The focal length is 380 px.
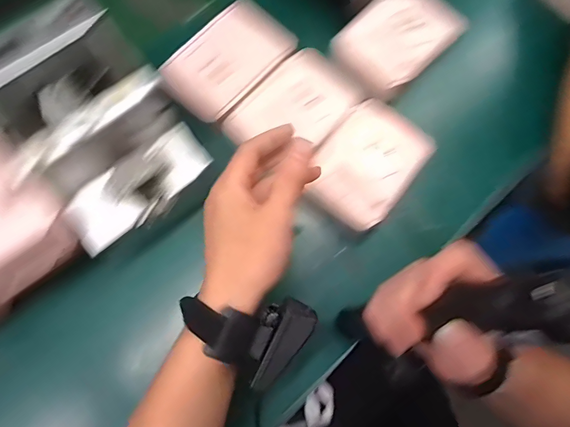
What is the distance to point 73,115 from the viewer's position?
30.4 cm

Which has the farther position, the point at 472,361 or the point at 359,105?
the point at 359,105

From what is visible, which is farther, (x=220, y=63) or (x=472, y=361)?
(x=220, y=63)

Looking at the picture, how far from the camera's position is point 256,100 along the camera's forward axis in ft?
1.390

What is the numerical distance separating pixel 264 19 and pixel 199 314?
356mm

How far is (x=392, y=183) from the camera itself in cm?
40.8

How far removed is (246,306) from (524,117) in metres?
0.582

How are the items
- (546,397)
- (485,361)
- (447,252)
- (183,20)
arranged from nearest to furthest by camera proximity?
(485,361), (447,252), (546,397), (183,20)

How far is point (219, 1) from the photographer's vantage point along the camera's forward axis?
0.571 metres

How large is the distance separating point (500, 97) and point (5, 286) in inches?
28.16

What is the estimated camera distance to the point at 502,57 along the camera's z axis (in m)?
0.596

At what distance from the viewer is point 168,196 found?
364mm

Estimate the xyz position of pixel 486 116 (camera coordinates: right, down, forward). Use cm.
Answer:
(35.4, -17.1, 66.2)

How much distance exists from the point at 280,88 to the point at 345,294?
0.898 ft

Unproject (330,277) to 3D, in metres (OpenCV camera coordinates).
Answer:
(0.061, 0.086, 0.502)

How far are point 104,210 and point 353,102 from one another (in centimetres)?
28.3

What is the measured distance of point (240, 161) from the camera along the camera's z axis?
11.09 inches

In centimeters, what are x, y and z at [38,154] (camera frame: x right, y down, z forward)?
(-19.2, -4.6, 29.3)

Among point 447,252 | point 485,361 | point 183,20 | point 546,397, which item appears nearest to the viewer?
point 485,361

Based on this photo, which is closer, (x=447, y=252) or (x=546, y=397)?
(x=447, y=252)

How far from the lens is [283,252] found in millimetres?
268

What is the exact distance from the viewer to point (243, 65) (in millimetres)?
434

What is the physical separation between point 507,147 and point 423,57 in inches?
12.53
